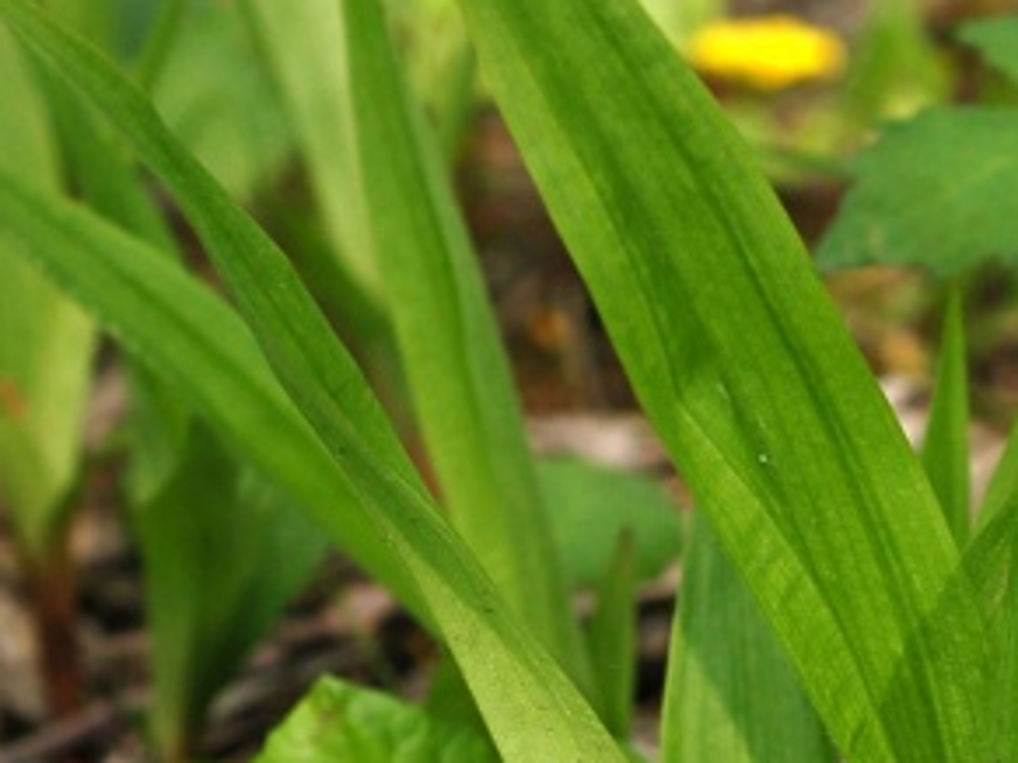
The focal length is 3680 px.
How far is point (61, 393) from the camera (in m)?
0.583
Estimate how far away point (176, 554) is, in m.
0.551
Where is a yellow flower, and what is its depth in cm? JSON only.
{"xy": [764, 54], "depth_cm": 76.9}
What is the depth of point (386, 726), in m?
0.469
